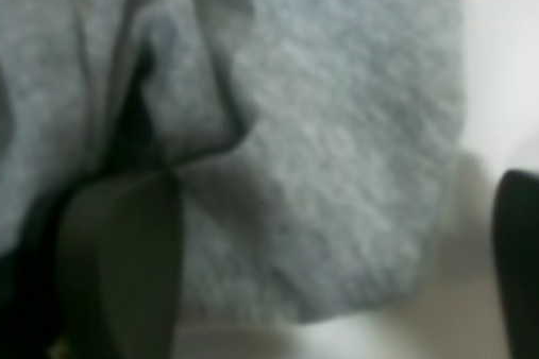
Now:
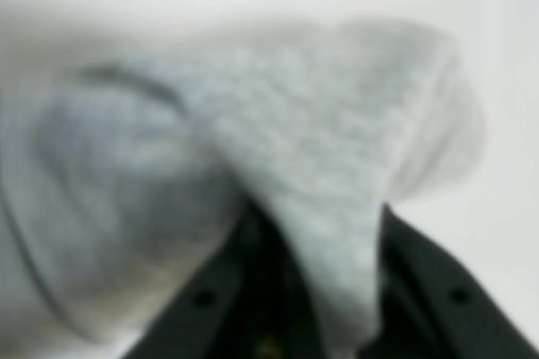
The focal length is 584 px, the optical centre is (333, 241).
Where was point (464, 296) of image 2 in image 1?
on the gripper
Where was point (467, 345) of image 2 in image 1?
on the gripper
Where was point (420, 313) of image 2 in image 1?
on the gripper
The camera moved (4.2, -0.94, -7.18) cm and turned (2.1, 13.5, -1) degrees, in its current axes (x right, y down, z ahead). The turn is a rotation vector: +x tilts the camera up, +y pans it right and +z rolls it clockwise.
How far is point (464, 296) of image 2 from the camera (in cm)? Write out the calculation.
Same point in image 1: it moves with the camera, so can't triangulate
Depth ≈ 8.4 cm
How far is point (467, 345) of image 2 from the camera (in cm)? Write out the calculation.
Same point in image 1: it moves with the camera, so can't triangulate
Depth ≈ 7.3 cm
